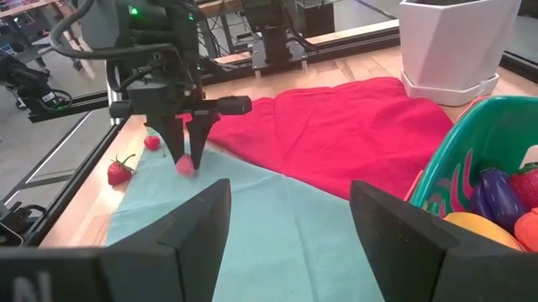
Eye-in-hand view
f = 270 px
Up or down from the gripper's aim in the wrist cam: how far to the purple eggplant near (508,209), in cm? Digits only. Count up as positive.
-6.9

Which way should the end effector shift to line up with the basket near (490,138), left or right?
right

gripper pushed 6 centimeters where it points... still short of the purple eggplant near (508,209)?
yes

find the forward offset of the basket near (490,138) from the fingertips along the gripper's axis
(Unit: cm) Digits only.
14.5

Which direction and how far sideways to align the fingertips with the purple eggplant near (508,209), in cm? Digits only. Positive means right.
+18.8

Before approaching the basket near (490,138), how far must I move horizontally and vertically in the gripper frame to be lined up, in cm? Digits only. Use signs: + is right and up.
+19.8, -2.4

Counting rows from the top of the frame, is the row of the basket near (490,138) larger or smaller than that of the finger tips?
smaller

